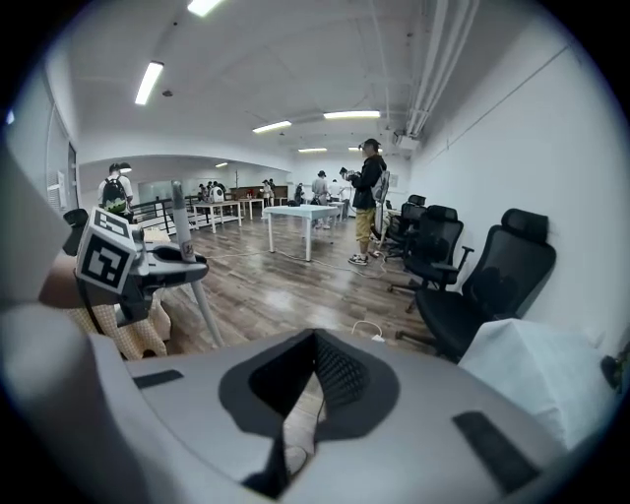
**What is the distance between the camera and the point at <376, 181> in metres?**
About 1.73 m.

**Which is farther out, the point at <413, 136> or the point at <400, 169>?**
It would be the point at <400, 169>.

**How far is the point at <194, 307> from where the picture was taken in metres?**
Somewhere near 1.16 m.

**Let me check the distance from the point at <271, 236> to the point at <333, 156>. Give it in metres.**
About 5.48 m apart.

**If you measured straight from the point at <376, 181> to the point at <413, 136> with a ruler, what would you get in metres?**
Best guess: 3.00 m.

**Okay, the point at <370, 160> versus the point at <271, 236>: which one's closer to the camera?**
The point at <370, 160> is the nearer one.

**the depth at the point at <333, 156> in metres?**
Maybe 5.78 m.

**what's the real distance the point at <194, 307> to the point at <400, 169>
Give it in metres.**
The distance is about 7.43 m.

